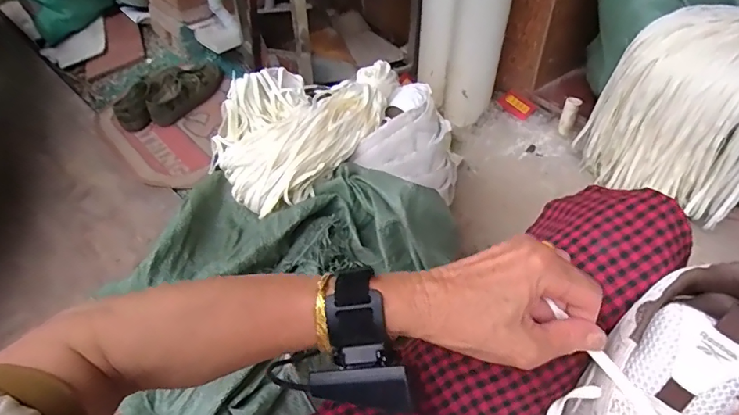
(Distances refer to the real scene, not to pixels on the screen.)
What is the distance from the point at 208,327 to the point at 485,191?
810 mm

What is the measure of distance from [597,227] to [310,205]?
39.1 centimetres

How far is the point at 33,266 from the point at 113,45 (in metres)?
0.942

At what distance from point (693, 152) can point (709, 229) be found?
15.0cm

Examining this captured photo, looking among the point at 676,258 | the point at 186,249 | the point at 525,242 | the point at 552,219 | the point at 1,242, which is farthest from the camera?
the point at 1,242

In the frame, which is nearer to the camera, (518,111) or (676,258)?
(676,258)

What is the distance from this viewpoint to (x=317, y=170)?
0.728 metres

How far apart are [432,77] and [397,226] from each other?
2.074 feet

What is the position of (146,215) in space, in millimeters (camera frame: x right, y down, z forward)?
(-520, 19, 1092)

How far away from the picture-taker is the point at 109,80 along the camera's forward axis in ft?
4.738

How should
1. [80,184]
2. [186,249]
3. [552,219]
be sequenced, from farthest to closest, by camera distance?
[80,184], [186,249], [552,219]

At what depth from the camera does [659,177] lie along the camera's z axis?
807 millimetres

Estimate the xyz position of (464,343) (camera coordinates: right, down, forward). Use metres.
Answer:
(0.058, 0.083, 0.284)

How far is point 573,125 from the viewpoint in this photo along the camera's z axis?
1006 millimetres

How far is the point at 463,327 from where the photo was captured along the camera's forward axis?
28.2 centimetres

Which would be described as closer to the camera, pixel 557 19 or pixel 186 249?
pixel 186 249

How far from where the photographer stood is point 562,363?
0.338m

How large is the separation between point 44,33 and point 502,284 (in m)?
1.862

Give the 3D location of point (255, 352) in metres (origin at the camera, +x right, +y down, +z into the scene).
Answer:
(-0.073, 0.093, 0.297)

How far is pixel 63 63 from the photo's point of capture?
65.74 inches

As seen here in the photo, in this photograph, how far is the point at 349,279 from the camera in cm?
29.7

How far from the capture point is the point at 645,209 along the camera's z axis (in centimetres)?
36.4

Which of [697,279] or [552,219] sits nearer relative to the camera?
[697,279]
